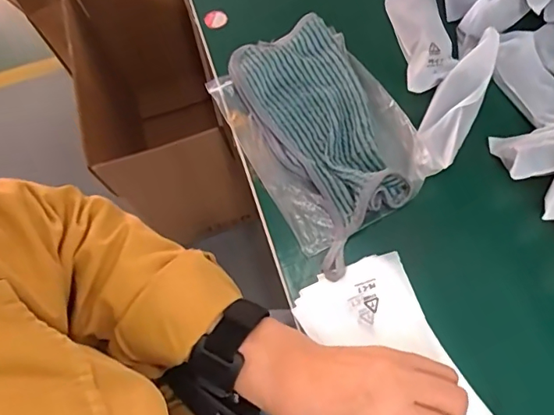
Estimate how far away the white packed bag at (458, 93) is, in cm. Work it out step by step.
Edges: (492, 27), (425, 176)
True size ≈ 14.6 cm
Size in the image = √((492 - 425)² + (176 - 27)²) = 163 px
Focal length ≈ 480 px
Depth = focal length · true size / size in the image = 480 · 14.6 / 163 = 43.0 cm
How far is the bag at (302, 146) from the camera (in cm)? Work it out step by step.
Edges: (251, 43), (362, 229)
True size ≈ 19.8 cm
Size in the image = √((362 - 251)² + (229 - 43)²) = 217 px
Depth = focal length · true size / size in the image = 480 · 19.8 / 217 = 43.8 cm
